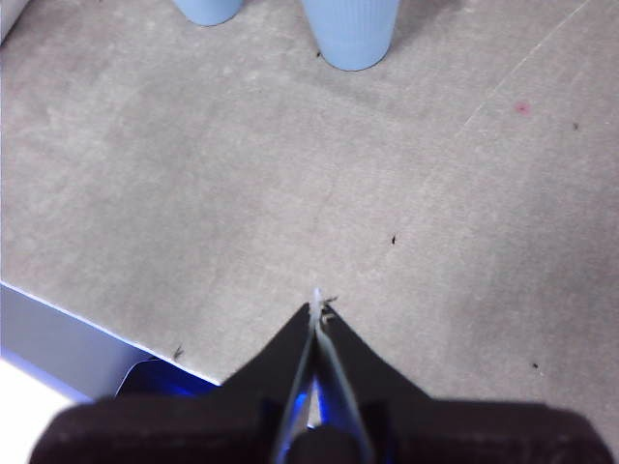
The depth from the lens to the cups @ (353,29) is 283mm.
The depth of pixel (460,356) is 270mm.
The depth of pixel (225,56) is 362mm.
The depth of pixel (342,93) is 336mm.
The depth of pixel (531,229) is 286mm.
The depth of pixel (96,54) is 381mm.
